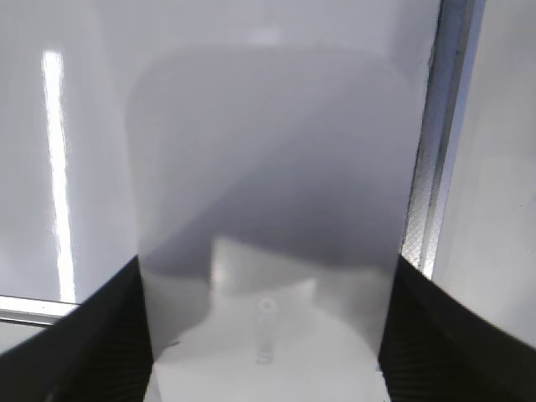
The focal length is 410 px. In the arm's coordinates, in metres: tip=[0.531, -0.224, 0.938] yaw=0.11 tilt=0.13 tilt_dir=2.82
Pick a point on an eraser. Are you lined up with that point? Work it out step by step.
Eraser: at (268, 193)
Where the gripper would land: (265, 271)
Error right in the image ≈ 0.001 m
Error up in the image ≈ 0.030 m
Image right, in the arm's axes = (cos(yaw), sin(yaw)) = (cos(0.11), sin(0.11)) = (0.994, 0.110)
Image up, in the arm's axes = (-sin(yaw), cos(yaw)) = (-0.110, 0.994)
Move = error right · image right + error up · image up = 0.001 · (0.994, 0.110) + 0.030 · (-0.110, 0.994) = (-0.002, 0.030) m
Goal = tip + move = (0.531, -0.224) + (-0.002, 0.030) = (0.529, -0.194) m
Length of the move = √((-0.002)² + 0.030²) = 0.030 m
Lined up (within 0.02 m)? 0.030 ≥ 0.02, so no
